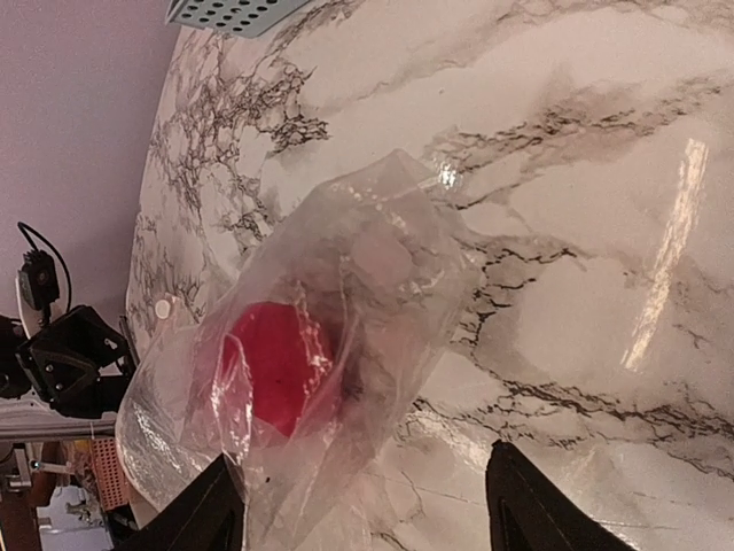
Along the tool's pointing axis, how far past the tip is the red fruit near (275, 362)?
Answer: Approx. 74 mm
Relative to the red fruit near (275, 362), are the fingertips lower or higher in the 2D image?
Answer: Lower
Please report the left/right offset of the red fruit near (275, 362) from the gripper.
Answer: 37 mm left
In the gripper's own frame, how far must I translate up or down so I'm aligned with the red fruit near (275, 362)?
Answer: 22 mm down
